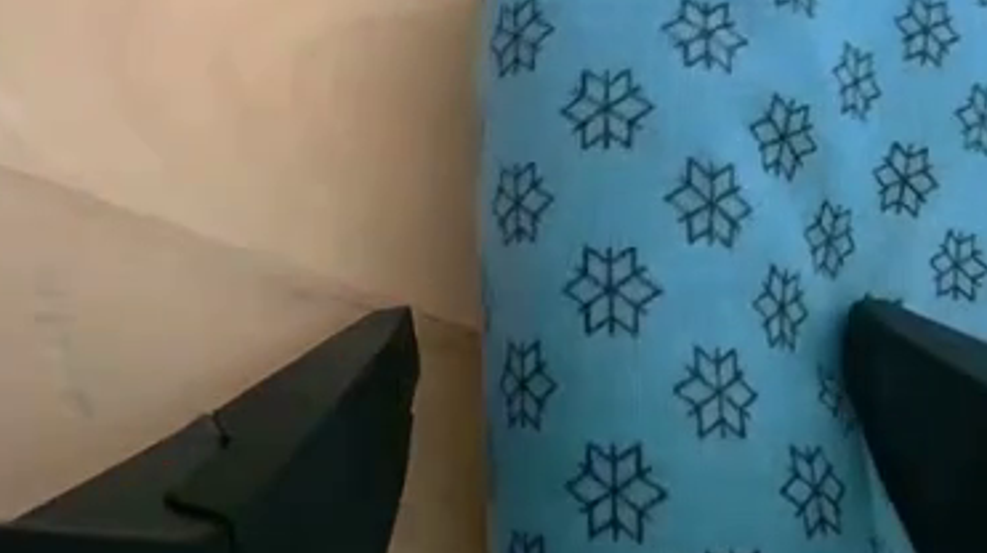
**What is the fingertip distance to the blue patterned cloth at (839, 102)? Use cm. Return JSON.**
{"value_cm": 3.8}

